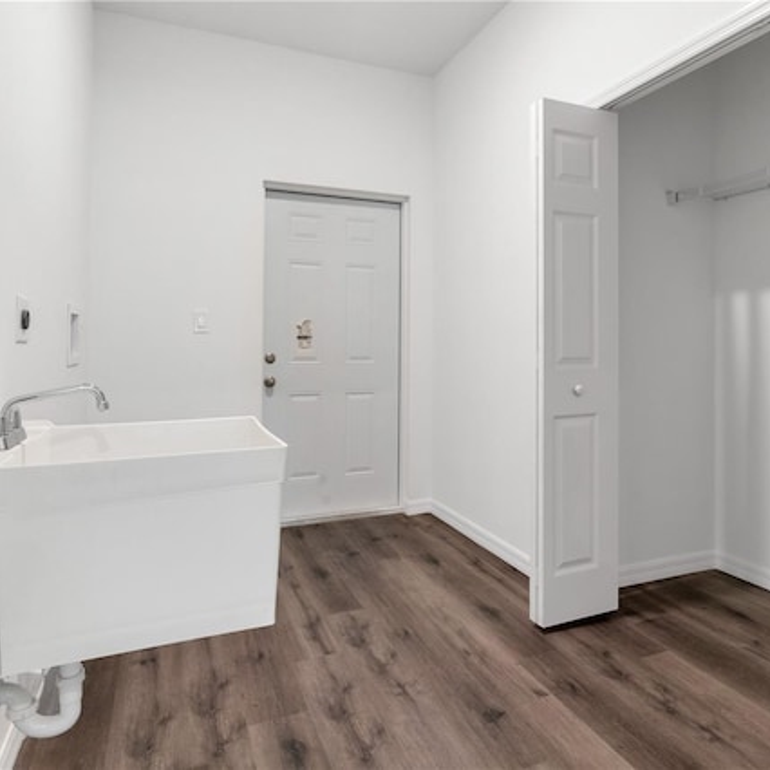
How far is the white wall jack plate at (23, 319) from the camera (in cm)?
157.5
